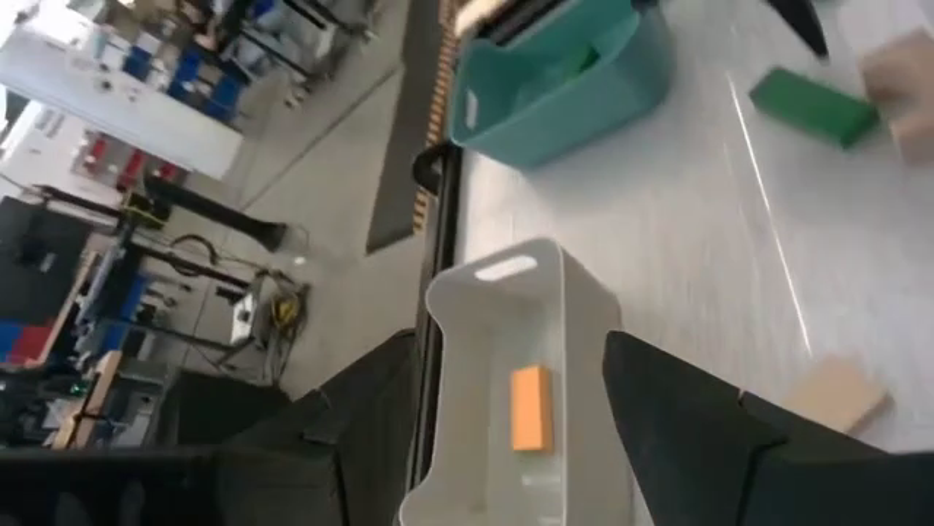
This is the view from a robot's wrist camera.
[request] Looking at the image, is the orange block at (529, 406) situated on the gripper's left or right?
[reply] right
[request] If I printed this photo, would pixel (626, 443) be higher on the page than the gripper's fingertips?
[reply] no
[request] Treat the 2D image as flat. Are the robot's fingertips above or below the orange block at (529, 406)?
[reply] above
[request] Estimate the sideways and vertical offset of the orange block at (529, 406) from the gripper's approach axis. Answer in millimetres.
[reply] 33mm right / 168mm down
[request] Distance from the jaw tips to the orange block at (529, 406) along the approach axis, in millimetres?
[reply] 207mm
